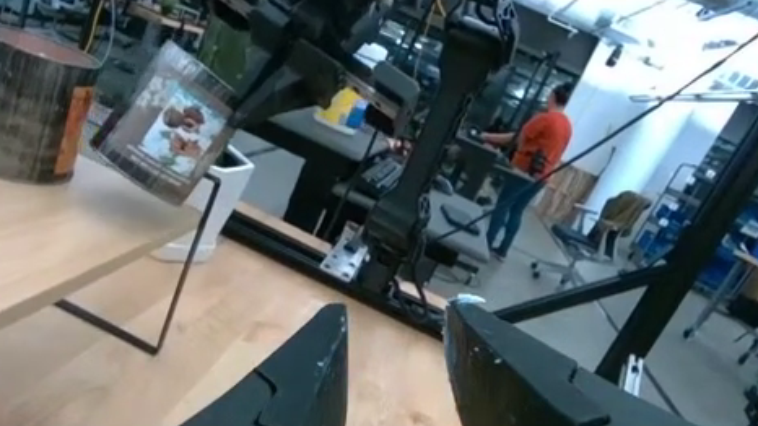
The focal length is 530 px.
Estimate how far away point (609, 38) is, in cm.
525.3
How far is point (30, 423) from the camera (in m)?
0.36
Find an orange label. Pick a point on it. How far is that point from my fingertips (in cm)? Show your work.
Where the fingertips would meet: at (392, 320), depth ≈ 11.0 cm
Orange label: at (82, 101), depth ≈ 36.4 cm
Forward = object depth - fingertip depth = 36.4 - 11.0 = 25.4 cm
Right of the fingertips ≈ -19.2 cm
Down from the fingertips ≈ -10.7 cm
Distance = sqrt(forward^2 + right^2 + down^2) = sqrt(25.4^2 + (-19.2)^2 + (-10.7)^2) = 33.6 cm
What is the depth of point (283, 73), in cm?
36.4
